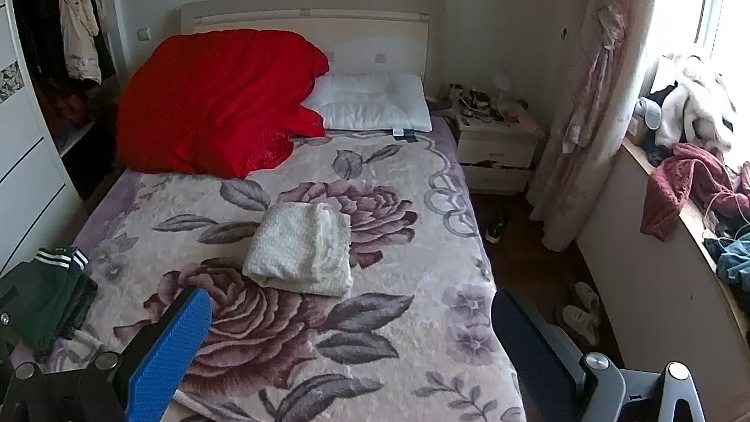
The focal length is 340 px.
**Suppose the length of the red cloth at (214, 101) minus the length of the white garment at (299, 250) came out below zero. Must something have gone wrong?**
yes

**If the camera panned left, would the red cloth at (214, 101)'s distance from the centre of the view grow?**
no

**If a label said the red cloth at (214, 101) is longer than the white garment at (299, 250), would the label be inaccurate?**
no

